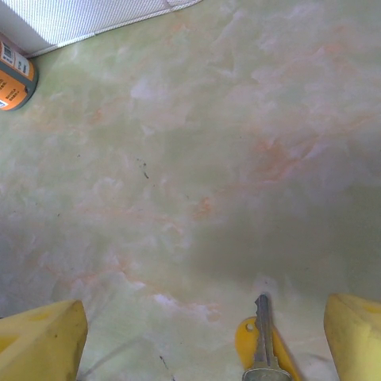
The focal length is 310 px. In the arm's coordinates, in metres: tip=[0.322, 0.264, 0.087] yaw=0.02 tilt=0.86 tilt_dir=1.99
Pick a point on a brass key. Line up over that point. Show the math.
Brass key: pixel (260, 337)
Where the gripper would land: (263, 305)
Error right in the picture ≈ -0.003 m
Error up in the picture ≈ -0.015 m
Picture right, in the arm's axes = (cos(yaw), sin(yaw)) = (cos(0.02), sin(0.02)) = (1.000, 0.020)
Picture up, in the arm's axes = (-sin(yaw), cos(yaw)) = (-0.020, 1.000)
Move = error right × picture right + error up × picture up = -0.003 × (1.000, 0.020) + (-0.015) × (-0.020, 1.000) = (-0.003, -0.015) m
Goal = tip + move = (0.322, 0.264) + (-0.003, -0.015) = (0.319, 0.249) m
Length of the move = √((-0.003)² + (-0.015)²) = 0.015 m
Lined up before moving (within 0.02 m)? 0.015 < 0.02, so yes
